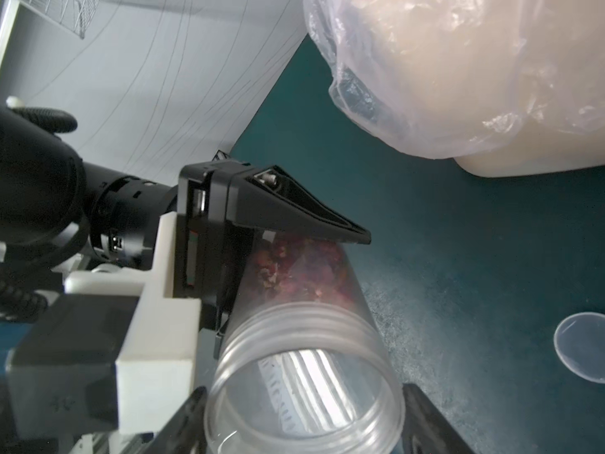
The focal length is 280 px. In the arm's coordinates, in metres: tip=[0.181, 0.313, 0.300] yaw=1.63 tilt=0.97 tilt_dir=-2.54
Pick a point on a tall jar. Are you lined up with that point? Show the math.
Tall jar: pixel (324, 329)
Going straight down, the gripper lands at: (459, 362)
Error right in the image: about 0.014 m (measured in the arm's xy plane; from this camera angle, the point appears left of the landing spot)
Error up in the image: about 0.022 m
Image right, in the arm's axes = (cos(yaw), sin(yaw)) = (cos(1.63), sin(1.63)) = (-0.059, 0.998)
Image up, in the arm's axes = (-sin(yaw), cos(yaw)) = (-0.998, -0.059)
Move = error right * image right + error up * image up = 0.014 * (-0.059, 0.998) + 0.022 * (-0.998, -0.059) = (-0.023, 0.013) m
Goal = tip + move = (0.181, 0.313) + (-0.023, 0.013) = (0.158, 0.326) m
Length of the move = sqrt((-0.023)^2 + 0.013^2) = 0.026 m
Lined up (within 0.02 m)? 0.026 >= 0.02, so no
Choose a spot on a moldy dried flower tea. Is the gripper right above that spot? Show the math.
Moldy dried flower tea: pixel (307, 259)
Going straight down, the gripper lands at: (459, 362)
Error right in the image: about -0.013 m
Error up in the image: about 0.054 m
Image right, in the arm's axes = (cos(yaw), sin(yaw)) = (cos(1.63), sin(1.63)) = (-0.059, 0.998)
Image up, in the arm's axes = (-sin(yaw), cos(yaw)) = (-0.998, -0.059)
Move = error right * image right + error up * image up = -0.013 * (-0.059, 0.998) + 0.054 * (-0.998, -0.059) = (-0.053, -0.016) m
Goal = tip + move = (0.181, 0.313) + (-0.053, -0.016) = (0.128, 0.297) m
Length of the move = sqrt((-0.053)^2 + (-0.016)^2) = 0.055 m
Lined up (within 0.02 m)? 0.055 >= 0.02, so no
